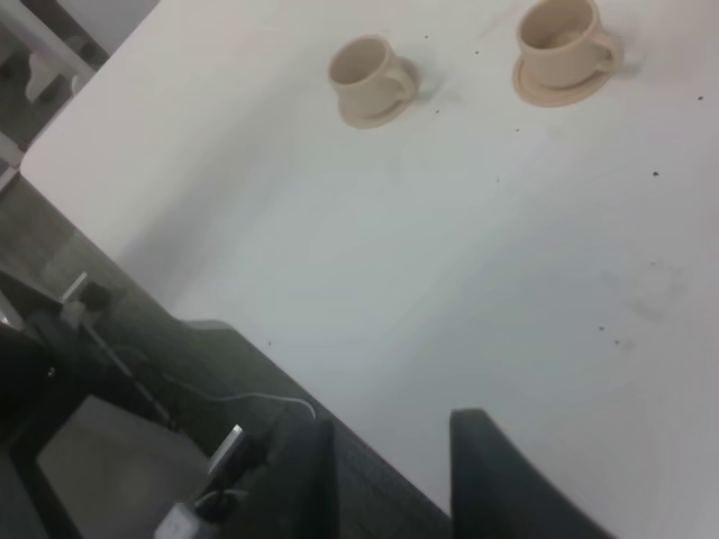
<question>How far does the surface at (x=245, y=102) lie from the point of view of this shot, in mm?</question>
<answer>664 millimeters</answer>
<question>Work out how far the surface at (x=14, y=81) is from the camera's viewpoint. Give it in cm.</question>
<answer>303.2 centimeters</answer>
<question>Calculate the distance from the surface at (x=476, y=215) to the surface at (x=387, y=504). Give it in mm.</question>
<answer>936 millimeters</answer>
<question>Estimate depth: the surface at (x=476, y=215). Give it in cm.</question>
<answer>47.4 centimeters</answer>
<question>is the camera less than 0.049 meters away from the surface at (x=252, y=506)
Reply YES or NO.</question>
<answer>NO</answer>
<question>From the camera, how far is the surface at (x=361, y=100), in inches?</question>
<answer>21.4 inches</answer>
